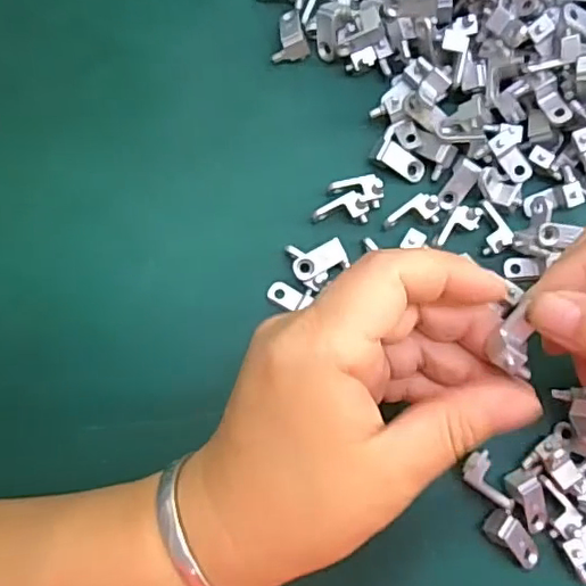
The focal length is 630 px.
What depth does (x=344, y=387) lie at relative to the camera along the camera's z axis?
18.0 centimetres

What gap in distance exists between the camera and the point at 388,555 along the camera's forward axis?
251 mm

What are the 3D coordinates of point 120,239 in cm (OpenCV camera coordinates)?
(-7.5, -2.4, 28.2)

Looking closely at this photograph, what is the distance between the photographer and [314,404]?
177mm

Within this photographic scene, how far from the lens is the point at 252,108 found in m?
0.290

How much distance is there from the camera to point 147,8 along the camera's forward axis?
29.9cm

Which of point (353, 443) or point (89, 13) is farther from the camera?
point (89, 13)

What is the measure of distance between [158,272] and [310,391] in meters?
0.126

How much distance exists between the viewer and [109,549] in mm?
197

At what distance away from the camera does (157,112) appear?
0.950 feet

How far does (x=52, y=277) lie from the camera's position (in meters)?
0.282

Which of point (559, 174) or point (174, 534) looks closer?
point (174, 534)

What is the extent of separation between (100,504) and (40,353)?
0.098m

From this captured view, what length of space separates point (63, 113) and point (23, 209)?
4.7 centimetres

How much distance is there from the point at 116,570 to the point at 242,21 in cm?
23.5

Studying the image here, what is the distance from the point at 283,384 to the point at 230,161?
0.142 metres

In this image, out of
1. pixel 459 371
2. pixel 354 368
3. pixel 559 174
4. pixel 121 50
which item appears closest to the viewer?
pixel 354 368

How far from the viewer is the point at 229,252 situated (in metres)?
0.282

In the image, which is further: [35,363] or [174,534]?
[35,363]

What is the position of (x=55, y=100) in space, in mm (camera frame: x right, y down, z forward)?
(-107, -87, 292)

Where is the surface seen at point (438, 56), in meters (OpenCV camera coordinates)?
(0.063, -0.103, 0.268)

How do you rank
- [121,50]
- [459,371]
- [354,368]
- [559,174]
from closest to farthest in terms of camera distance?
[354,368] → [459,371] → [559,174] → [121,50]

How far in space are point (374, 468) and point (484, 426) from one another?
0.121 ft
